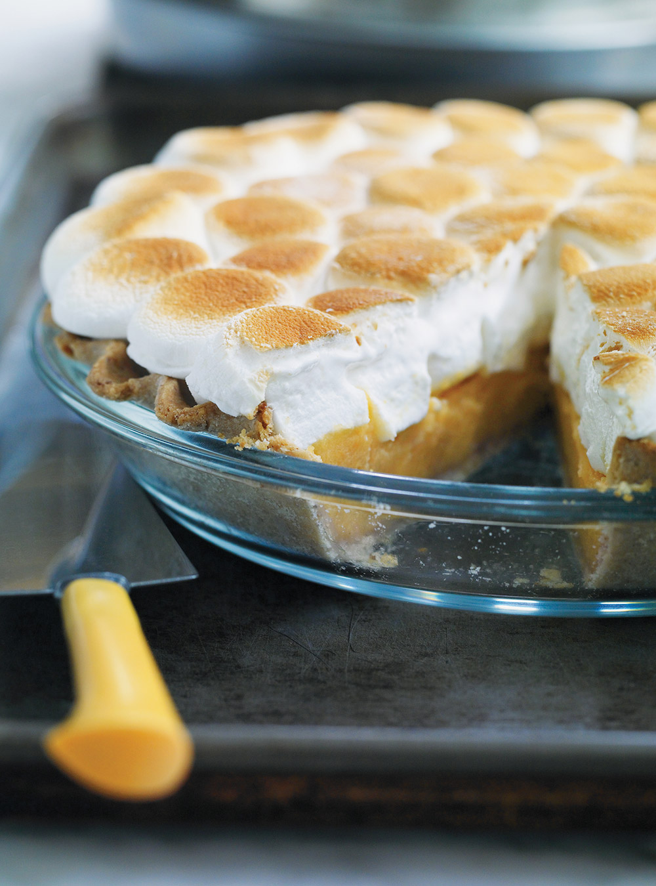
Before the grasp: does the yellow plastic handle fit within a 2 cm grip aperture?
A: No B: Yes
A: No
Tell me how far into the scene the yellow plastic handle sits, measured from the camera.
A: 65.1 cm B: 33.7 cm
B: 33.7 cm
